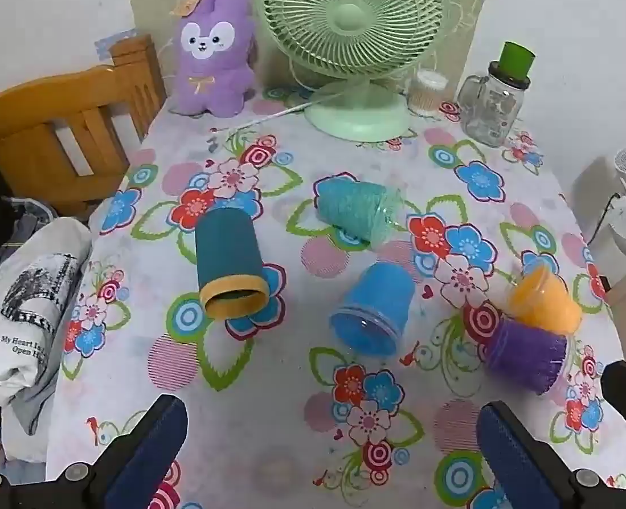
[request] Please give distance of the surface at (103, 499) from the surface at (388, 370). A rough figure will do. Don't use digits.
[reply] Three hundred two millimetres.
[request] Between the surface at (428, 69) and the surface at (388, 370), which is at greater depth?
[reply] The surface at (428, 69).
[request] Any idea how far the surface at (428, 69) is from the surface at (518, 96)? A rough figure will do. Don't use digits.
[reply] One hundred sixty-seven millimetres.
